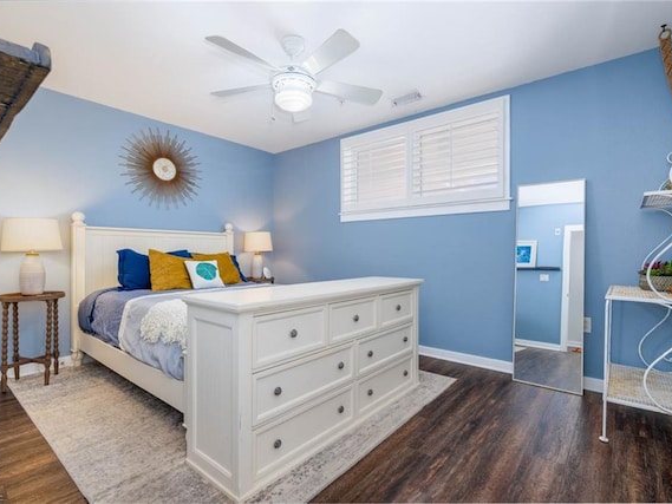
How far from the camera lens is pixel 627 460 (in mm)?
1785

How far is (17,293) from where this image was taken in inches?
117

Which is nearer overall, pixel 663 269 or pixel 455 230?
pixel 663 269

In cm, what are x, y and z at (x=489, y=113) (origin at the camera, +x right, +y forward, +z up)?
(141, 318, 127)

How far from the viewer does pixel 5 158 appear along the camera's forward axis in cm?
300

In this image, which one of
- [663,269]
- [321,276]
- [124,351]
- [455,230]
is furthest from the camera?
[321,276]

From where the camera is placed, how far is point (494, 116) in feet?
10.4

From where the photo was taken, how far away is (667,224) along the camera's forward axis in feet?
7.89

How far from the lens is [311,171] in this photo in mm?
4689

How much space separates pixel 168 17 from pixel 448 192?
2.64m

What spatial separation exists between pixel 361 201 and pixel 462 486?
3.07m

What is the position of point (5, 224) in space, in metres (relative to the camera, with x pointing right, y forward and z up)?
(-2.60, 2.80, 0.21)

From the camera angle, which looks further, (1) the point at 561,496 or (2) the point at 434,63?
(2) the point at 434,63

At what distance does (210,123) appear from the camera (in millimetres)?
3987

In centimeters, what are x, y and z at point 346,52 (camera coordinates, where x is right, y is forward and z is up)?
(6, 196, 112)

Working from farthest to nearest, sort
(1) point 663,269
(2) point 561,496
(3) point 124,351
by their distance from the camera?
(3) point 124,351, (1) point 663,269, (2) point 561,496

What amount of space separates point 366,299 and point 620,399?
1.53m

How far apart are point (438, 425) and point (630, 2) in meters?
2.77

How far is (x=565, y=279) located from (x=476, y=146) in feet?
4.59

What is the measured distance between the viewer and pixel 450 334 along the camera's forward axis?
3.45 m

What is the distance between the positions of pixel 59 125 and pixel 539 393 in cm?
472

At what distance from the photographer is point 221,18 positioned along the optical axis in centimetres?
220

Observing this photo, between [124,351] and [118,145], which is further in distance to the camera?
[118,145]
